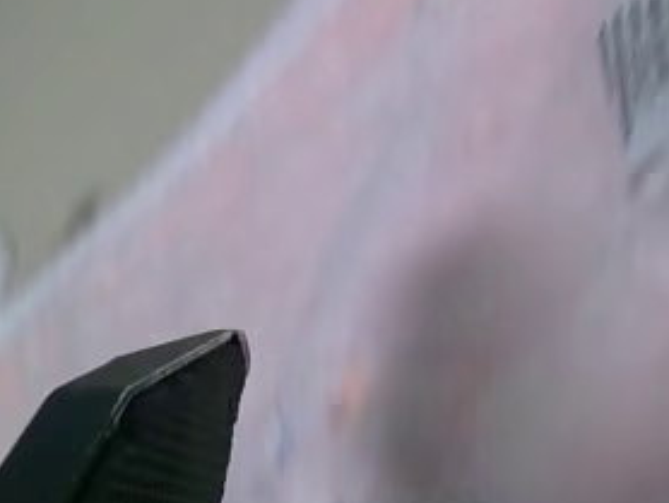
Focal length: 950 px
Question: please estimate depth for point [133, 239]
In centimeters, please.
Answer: 21.9 centimeters

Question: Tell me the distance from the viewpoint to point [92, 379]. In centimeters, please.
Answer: 8.2 centimeters

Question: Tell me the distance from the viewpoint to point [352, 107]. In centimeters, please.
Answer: 16.2 centimeters

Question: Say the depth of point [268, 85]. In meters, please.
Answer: 0.187 meters

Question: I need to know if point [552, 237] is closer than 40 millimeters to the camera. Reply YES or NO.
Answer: NO

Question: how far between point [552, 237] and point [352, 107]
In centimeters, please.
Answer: 6.6 centimeters

